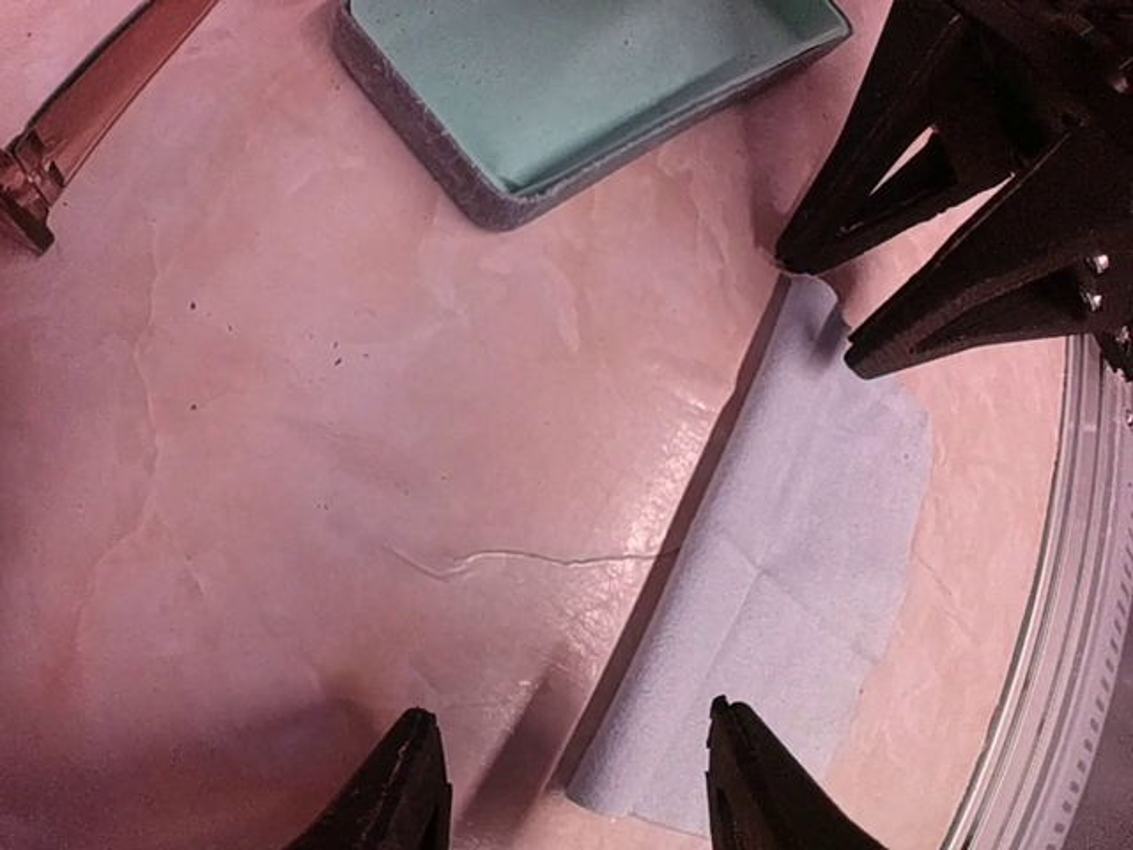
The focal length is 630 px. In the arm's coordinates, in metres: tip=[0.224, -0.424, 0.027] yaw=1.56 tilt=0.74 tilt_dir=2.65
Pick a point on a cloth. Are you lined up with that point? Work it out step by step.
Cloth: at (776, 610)
Spot straight below the gripper: (533, 706)
Offset right in the image ≈ 0.062 m
Offset up in the image ≈ 0.014 m
Image right, in the arm's axes = (cos(yaw), sin(yaw)) = (cos(1.56), sin(1.56)) = (0.011, 1.000)
Image up, in the arm's axes = (-sin(yaw), cos(yaw)) = (-1.000, 0.011)
Move = offset right × image right + offset up × image up = 0.062 × (0.011, 1.000) + 0.014 × (-1.000, 0.011) = (-0.013, 0.062) m
Goal = tip + move = (0.224, -0.424) + (-0.013, 0.062) = (0.211, -0.362) m
Length of the move = √((-0.013)² + 0.062²) = 0.063 m
Lined up (within 0.02 m)? 0.063 ≥ 0.02, so no
